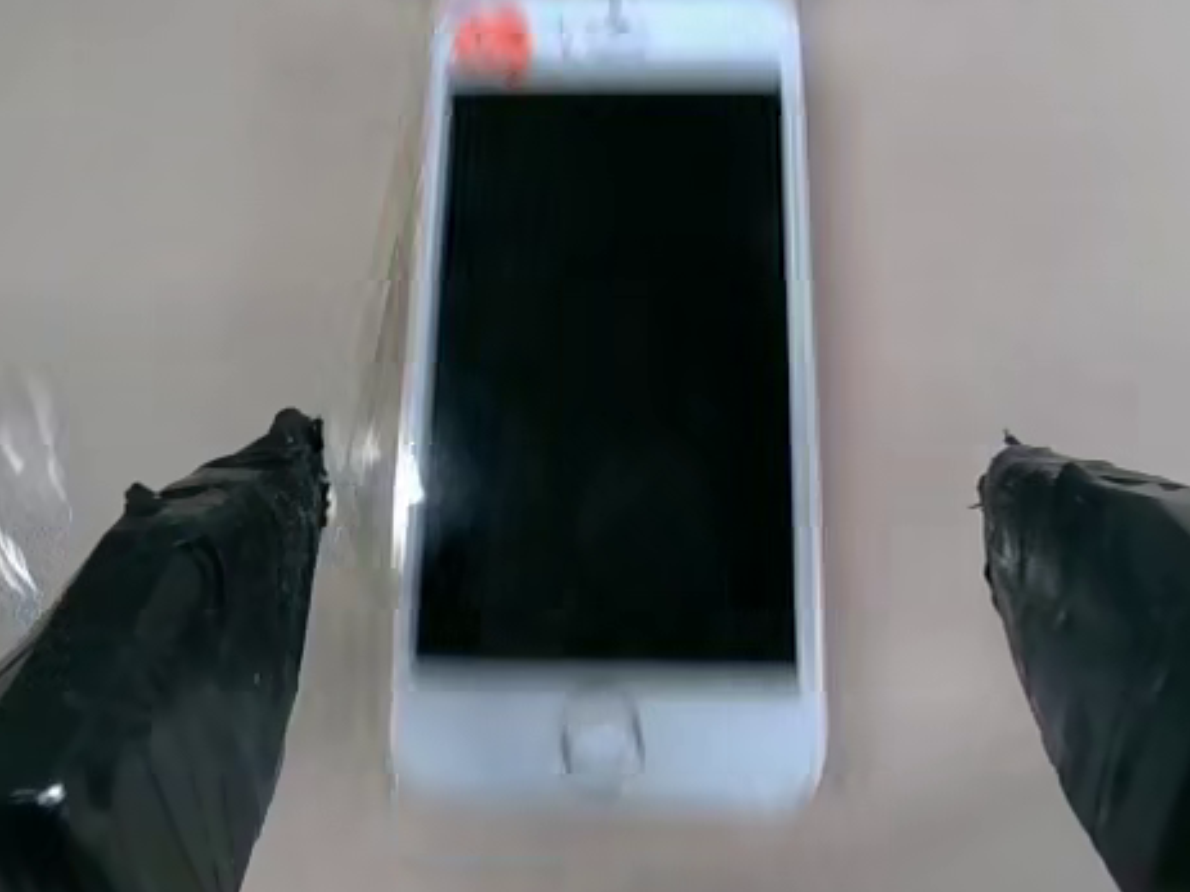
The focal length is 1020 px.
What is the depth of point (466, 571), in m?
0.14
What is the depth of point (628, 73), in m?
0.15
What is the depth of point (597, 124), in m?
0.15
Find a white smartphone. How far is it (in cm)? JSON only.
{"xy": [610, 607], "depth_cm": 13.4}
